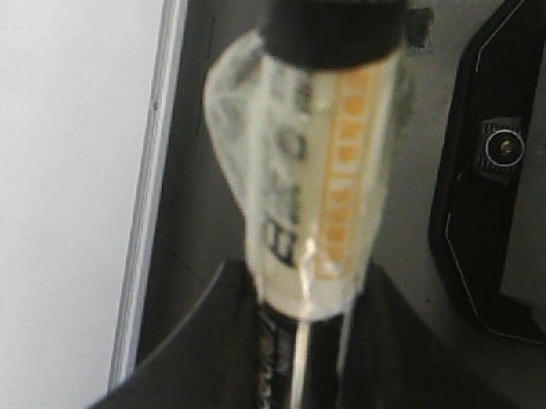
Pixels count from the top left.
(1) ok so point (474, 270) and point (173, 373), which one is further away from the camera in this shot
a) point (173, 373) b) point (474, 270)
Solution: b
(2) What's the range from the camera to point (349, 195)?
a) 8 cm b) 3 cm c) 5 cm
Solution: a
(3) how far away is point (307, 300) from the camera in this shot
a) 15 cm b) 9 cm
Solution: b
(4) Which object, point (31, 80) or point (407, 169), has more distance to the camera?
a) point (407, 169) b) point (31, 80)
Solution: a
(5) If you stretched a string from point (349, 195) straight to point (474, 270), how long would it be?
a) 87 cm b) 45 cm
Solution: a
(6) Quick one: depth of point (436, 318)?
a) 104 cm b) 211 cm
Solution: a
